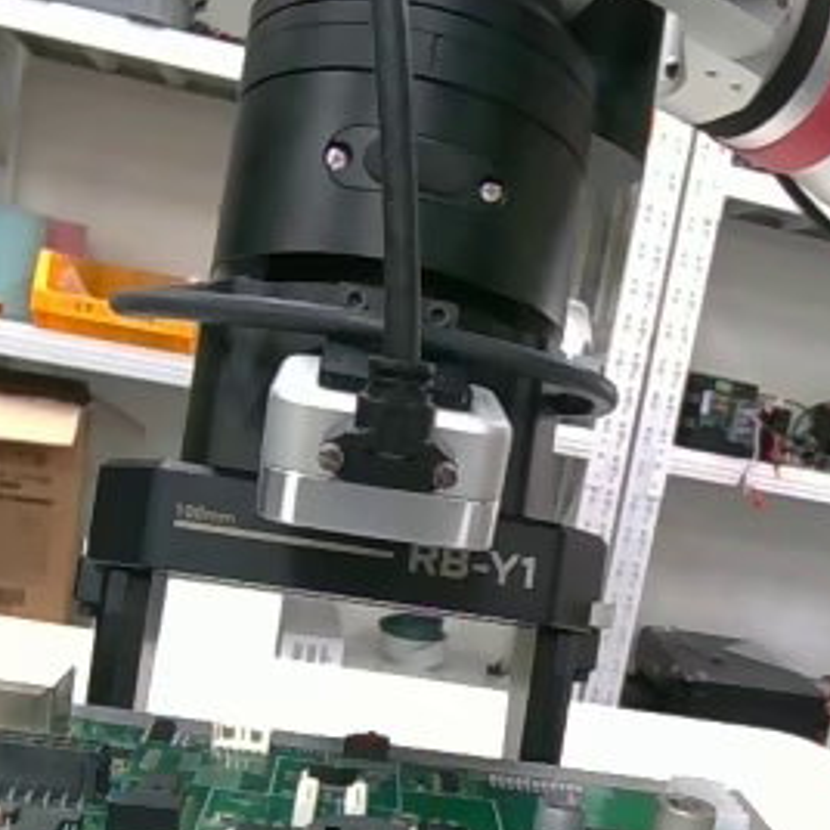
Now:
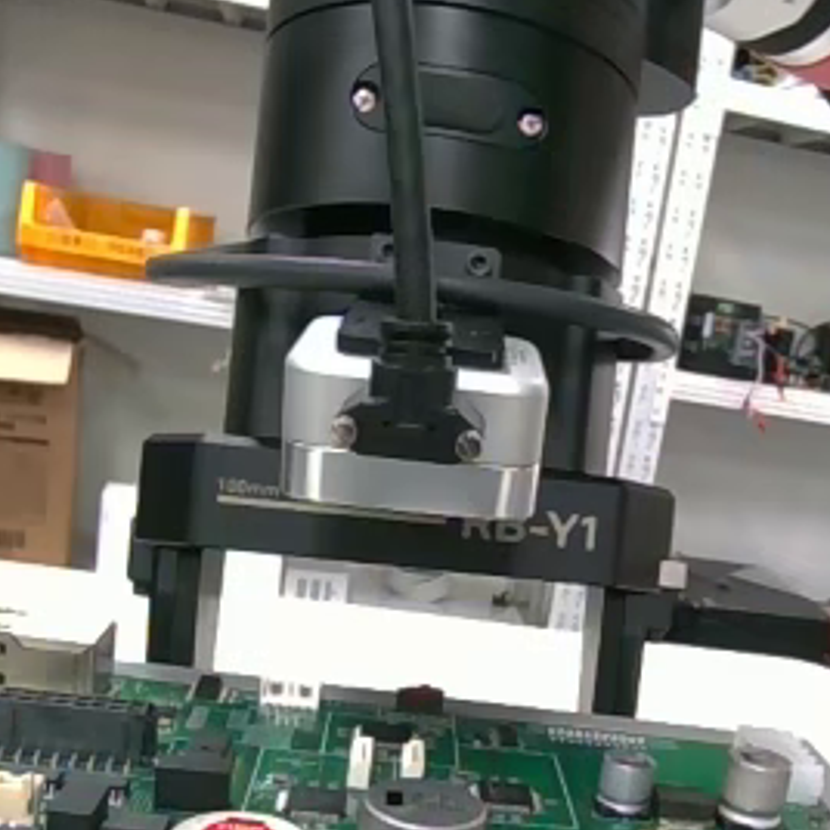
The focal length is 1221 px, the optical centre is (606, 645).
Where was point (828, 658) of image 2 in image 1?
[819, 733]
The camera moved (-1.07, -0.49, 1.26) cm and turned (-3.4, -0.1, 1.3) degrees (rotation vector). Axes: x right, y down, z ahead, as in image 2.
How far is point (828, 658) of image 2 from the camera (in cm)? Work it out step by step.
Same point in image 1: (819, 733)
Lens distortion: small
Corrected for the turn = (819, 733) rotated by (3.4, 0.1, -1.3) degrees = (822, 656)
Parallax in x = 822 - 828 = -6 px, too small to triangulate
Depth ≈ 287.6 cm
